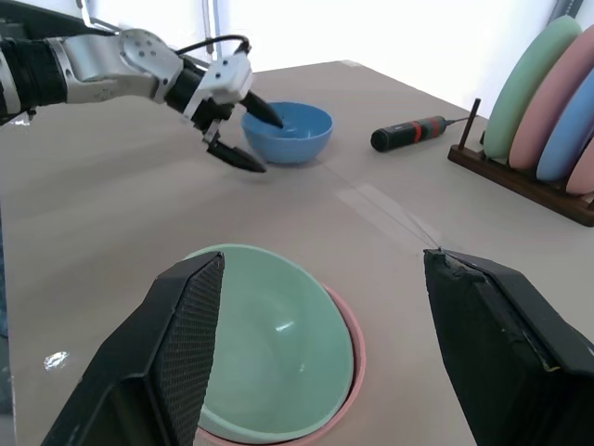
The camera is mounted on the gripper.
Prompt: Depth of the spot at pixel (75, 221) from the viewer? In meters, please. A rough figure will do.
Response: Approximately 0.39 meters

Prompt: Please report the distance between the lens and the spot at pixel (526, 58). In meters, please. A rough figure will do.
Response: Approximately 0.44 meters

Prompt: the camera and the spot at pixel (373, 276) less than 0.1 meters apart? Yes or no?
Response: No

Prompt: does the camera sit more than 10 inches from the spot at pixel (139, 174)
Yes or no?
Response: Yes

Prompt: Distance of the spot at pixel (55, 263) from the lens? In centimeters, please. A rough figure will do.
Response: Approximately 35 centimeters

